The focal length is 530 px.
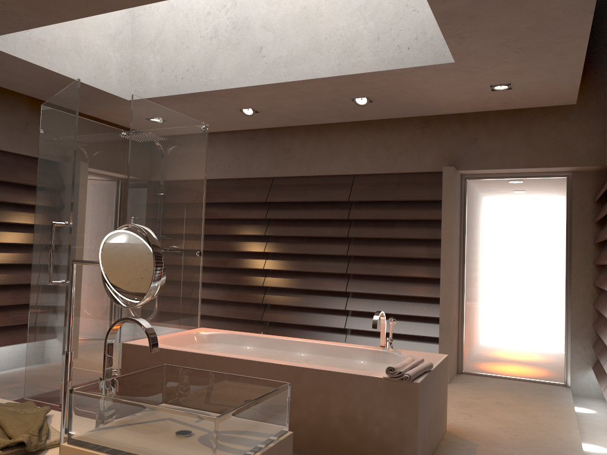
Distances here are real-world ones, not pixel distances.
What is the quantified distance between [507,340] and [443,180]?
1.69 meters

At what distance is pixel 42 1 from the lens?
116 inches

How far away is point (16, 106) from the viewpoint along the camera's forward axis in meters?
4.98

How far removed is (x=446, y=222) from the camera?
489 centimetres

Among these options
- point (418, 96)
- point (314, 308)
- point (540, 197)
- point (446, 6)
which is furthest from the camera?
point (314, 308)

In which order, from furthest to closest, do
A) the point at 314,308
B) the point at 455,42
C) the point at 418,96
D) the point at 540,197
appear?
1. the point at 314,308
2. the point at 540,197
3. the point at 418,96
4. the point at 455,42

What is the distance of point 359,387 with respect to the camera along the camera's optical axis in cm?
284

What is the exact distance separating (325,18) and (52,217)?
2.48 meters

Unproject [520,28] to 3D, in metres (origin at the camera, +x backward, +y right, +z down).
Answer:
(-3.06, 1.27, -1.16)

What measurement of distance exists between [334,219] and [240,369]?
9.07 ft

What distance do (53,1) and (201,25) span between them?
1772 millimetres

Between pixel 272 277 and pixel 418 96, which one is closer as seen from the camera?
pixel 418 96

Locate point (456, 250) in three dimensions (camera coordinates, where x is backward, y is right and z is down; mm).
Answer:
(-5111, 1490, 222)

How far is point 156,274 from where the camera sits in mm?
1093

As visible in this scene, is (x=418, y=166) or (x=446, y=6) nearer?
(x=446, y=6)

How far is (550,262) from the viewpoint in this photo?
16.4 feet

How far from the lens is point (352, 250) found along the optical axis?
17.9ft

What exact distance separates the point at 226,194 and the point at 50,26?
2.62m

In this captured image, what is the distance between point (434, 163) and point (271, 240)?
6.45 feet

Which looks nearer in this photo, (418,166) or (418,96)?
(418,96)

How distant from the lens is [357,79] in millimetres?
4051

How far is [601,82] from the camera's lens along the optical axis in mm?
4641

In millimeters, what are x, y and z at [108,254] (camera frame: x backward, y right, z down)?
(-1159, -431, 59)
